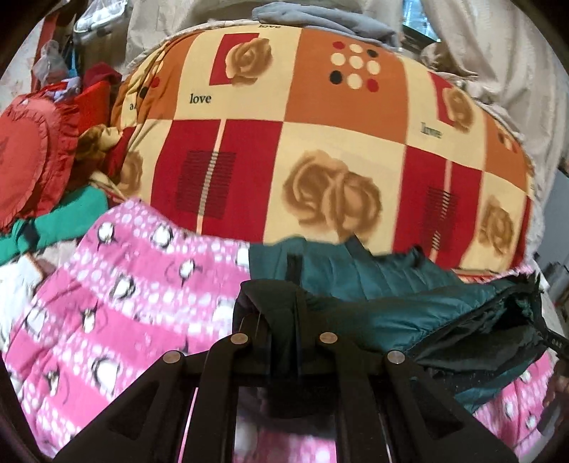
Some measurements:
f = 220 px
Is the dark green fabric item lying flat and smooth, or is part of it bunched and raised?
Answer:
Part is bunched and raised
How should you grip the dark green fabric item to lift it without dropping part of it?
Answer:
Pinch a thick fold firmly, lift slowly
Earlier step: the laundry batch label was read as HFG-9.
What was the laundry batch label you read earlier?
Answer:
HFG-9
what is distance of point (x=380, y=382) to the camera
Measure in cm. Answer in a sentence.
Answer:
The camera depth at point (x=380, y=382) is 6.0cm.
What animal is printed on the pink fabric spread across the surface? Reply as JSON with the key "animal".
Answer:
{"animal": "penguin"}
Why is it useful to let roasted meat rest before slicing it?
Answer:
Resting helps the meat keep more of its juices when it is cut.
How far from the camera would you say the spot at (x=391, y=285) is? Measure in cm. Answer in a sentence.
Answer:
The camera is separated from the spot at (x=391, y=285) by 29.8cm.
